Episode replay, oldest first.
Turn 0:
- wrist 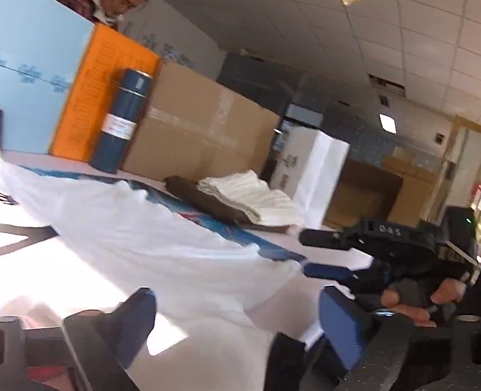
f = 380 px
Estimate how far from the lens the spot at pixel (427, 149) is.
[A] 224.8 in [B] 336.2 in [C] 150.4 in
A
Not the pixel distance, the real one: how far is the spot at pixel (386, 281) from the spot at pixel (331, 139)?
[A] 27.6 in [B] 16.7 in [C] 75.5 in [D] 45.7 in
A
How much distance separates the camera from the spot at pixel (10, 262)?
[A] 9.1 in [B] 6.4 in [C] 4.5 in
A
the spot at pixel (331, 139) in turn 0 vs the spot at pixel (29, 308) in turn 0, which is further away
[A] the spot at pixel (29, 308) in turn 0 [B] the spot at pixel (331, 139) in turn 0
B
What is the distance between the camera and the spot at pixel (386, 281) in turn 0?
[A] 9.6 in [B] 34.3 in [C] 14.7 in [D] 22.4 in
C
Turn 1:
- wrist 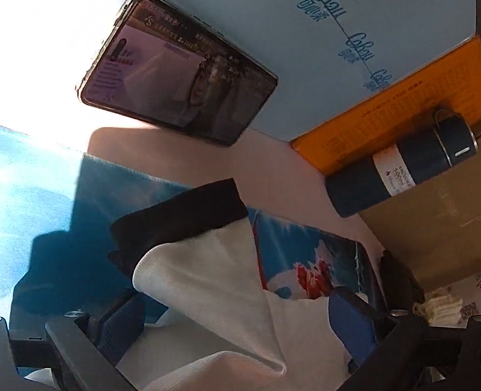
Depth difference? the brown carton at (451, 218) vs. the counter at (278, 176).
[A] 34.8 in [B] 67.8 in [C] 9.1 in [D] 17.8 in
C
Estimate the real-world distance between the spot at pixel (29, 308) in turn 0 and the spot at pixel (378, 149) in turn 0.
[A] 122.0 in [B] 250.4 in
B
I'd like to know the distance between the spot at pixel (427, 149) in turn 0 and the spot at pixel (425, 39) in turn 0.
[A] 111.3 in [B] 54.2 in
A
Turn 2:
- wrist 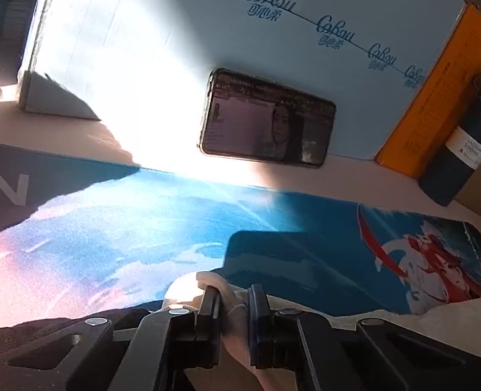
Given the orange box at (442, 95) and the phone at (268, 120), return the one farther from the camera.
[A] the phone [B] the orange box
B
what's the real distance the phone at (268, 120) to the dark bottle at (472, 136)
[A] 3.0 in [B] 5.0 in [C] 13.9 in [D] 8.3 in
C
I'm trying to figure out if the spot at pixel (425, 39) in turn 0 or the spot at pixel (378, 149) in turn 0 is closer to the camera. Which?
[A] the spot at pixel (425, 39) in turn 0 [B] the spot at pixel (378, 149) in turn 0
A
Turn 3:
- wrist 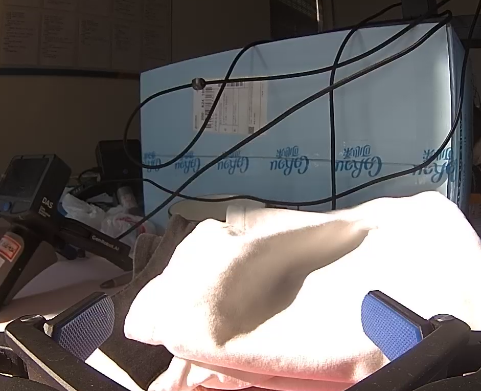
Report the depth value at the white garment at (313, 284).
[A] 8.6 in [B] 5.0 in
A
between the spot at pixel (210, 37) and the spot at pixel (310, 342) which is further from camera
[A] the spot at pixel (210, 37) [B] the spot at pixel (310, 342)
A
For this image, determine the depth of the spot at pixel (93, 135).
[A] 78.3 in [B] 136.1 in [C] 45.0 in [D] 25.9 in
A
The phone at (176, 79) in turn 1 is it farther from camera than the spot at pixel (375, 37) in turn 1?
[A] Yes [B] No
B
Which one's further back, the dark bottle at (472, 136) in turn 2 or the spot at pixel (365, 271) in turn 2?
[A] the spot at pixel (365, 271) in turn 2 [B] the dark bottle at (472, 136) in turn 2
B
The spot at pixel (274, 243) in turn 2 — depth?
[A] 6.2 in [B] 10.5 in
B
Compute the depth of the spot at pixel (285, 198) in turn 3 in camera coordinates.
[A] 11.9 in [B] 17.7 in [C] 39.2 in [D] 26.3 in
B
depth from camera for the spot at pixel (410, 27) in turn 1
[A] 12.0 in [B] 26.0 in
A
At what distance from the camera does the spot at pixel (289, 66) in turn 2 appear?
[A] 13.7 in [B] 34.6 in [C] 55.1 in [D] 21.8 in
A
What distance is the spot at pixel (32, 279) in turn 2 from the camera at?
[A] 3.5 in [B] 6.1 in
B
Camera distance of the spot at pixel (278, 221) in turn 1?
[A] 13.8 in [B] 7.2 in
A
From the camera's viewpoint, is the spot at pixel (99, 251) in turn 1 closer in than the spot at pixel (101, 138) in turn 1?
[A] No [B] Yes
B
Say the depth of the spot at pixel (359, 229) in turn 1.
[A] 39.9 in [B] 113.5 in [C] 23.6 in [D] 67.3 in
C
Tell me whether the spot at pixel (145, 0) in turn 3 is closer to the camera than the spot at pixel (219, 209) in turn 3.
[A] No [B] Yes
A
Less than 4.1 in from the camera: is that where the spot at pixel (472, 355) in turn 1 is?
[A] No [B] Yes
B
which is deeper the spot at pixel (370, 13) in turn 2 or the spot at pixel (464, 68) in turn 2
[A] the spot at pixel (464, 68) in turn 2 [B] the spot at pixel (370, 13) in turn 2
A
